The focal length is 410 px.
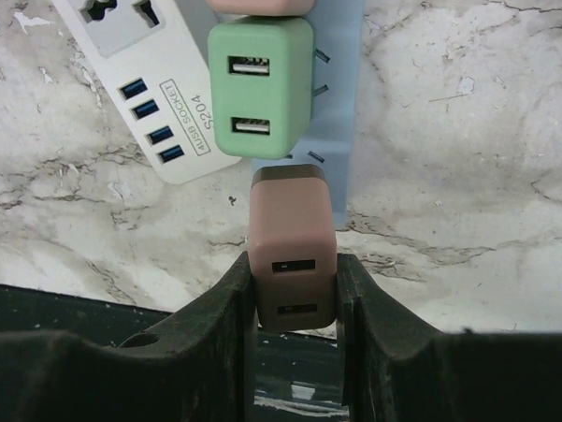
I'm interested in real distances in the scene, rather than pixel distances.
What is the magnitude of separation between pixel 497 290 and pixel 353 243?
3.35 inches

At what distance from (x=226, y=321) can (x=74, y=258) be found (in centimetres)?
22.0

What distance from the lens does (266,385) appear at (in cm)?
29.4

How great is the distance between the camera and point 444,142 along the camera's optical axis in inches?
7.32

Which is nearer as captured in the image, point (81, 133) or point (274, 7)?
point (274, 7)

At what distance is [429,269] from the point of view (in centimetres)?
21.9

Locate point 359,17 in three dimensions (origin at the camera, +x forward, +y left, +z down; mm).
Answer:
(146, -29, -71)

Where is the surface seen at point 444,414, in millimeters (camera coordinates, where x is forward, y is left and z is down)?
(45, -19, 23)

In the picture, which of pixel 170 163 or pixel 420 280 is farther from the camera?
pixel 420 280

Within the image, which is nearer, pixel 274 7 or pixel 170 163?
pixel 274 7

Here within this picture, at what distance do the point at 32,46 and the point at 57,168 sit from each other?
6.7cm

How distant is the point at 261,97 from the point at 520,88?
4.76 inches

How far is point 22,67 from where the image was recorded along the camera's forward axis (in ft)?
0.724

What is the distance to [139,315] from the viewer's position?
0.289 metres

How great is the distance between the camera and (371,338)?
7.8 centimetres

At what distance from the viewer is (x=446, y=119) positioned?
0.594 feet

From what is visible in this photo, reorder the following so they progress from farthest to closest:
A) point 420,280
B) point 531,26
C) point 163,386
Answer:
point 420,280 → point 531,26 → point 163,386

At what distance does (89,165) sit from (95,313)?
0.385 ft

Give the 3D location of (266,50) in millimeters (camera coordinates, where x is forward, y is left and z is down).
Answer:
(115, 4, -45)

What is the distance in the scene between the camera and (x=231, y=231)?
0.238 metres

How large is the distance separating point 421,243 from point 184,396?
0.571 ft

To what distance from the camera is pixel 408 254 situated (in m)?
0.219

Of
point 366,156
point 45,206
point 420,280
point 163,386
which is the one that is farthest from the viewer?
point 45,206
